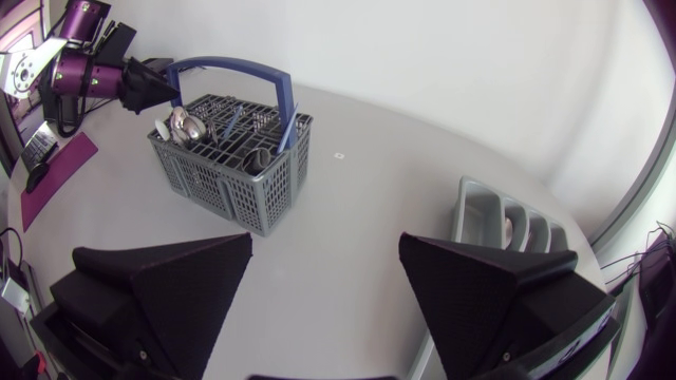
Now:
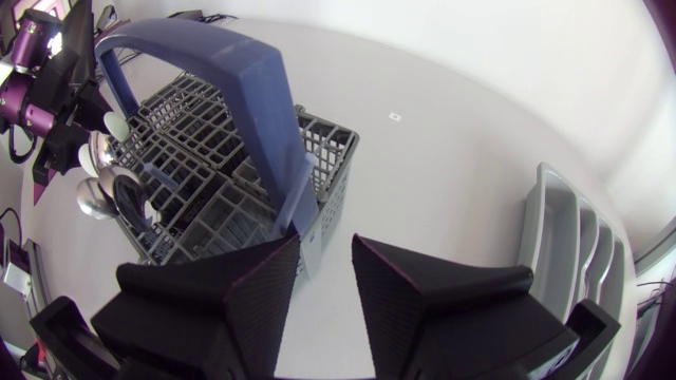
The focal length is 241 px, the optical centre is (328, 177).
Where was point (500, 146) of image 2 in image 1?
[430, 169]
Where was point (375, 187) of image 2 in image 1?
[323, 209]
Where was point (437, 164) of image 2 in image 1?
[373, 188]
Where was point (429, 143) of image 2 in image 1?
[366, 173]
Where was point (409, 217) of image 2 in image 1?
[351, 229]
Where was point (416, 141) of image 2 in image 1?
[356, 173]
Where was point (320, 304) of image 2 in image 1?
[289, 294]
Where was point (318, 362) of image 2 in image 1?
[292, 338]
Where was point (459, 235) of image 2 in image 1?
[393, 239]
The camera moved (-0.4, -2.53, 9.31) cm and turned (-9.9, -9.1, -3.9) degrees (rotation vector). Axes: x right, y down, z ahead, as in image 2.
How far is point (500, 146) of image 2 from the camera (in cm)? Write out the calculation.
Match in image 1: (430, 169)
Lens distortion: too large to triangulate
Depth: about 33.4 cm
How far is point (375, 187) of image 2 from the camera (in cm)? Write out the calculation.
Match in image 1: (323, 209)
Lens distortion: small
With the camera's turn undone = (323, 209) rotated by (9.9, 9.1, 3.9) degrees = (361, 168)
Shift in y = 168 - 187 = -19 px
Pixels from centre = 168 - 177 = -9 px
Depth = (focal length * move down - pixels from centre * move ahead) / shift = (241 * (-2.53) - (-9) * 9.31) / (-19) = (-609.73 - (-83.79)) / (-19) = -525.94 / (-19) = 27.7 cm
